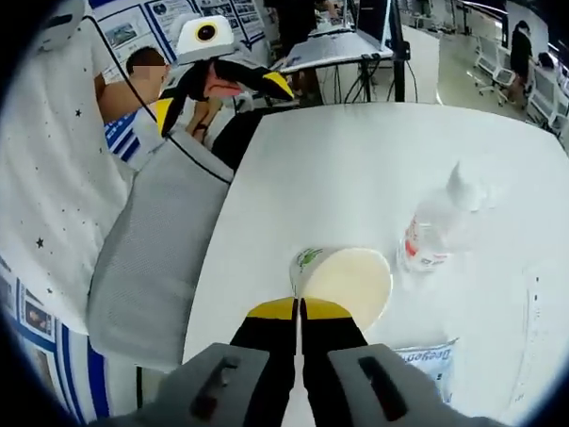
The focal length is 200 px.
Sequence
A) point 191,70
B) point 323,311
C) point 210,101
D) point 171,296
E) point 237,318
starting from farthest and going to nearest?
1. point 210,101
2. point 171,296
3. point 237,318
4. point 191,70
5. point 323,311

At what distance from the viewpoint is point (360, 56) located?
0.988 ft

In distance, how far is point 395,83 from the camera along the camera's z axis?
45.8 centimetres

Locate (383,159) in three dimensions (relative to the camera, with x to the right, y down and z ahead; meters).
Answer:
(0.182, -0.098, 0.324)

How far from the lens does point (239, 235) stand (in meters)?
0.334

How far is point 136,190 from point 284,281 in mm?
292

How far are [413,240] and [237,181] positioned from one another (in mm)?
347

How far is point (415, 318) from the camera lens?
0.184 metres

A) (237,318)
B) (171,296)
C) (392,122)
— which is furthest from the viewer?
(392,122)

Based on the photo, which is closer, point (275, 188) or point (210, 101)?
point (275, 188)

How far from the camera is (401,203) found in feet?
0.888

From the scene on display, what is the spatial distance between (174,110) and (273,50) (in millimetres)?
3716

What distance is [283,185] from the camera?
14.28 inches

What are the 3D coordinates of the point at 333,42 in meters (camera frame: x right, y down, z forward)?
(0.136, -0.506, 0.415)

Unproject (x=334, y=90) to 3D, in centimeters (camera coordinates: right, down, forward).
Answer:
(44.4, -110.9, 151.6)

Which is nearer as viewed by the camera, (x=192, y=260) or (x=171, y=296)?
(x=171, y=296)

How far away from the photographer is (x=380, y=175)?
30.8cm

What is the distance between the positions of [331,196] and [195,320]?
1.011 feet

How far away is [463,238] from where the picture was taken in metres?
0.204

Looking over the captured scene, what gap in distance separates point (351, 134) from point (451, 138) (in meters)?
0.237

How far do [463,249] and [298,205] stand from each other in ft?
0.915

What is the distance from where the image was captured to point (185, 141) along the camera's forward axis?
0.343 metres
